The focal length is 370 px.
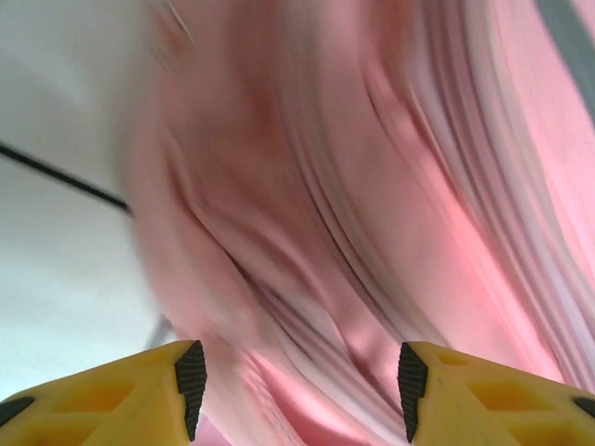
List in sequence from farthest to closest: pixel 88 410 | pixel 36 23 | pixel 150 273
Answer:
pixel 150 273, pixel 36 23, pixel 88 410

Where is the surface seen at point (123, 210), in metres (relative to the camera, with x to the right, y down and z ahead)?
(-0.065, -0.006, 0.138)

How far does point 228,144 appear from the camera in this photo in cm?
14.6

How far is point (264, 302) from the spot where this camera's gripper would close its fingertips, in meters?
0.065

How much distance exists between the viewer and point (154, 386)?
6.7 cm

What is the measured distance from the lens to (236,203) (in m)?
0.150

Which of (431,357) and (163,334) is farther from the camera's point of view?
(163,334)

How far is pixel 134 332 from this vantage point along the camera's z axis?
146 mm

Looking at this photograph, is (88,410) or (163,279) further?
(163,279)

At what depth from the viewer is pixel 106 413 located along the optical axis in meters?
0.060

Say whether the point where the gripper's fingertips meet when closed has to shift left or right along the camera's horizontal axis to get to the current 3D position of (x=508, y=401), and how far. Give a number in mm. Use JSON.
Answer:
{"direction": "right", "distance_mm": 40}

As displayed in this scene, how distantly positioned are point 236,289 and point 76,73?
9.8 cm

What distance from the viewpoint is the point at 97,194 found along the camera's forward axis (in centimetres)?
13.3

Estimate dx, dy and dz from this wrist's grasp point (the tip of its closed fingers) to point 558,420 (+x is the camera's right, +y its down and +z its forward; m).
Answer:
(0.040, -0.003, -0.036)

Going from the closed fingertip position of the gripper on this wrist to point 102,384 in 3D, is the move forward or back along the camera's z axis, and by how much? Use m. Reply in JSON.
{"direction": "back", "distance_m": 0.023}

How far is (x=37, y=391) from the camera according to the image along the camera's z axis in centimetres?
6.6

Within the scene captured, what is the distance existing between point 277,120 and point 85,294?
9.8 cm

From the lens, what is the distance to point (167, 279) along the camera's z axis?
14.8cm

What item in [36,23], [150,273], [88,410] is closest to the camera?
[88,410]

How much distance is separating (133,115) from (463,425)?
13.8cm

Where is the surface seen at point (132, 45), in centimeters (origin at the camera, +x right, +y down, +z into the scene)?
(-6.0, -6.5, 13.3)

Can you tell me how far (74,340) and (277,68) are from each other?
0.128m

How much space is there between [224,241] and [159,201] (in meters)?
0.030

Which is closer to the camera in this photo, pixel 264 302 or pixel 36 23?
pixel 36 23

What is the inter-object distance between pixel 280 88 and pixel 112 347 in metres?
0.121

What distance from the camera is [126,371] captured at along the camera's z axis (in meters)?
0.073

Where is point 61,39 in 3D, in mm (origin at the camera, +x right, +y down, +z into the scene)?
(-78, -62, 121)
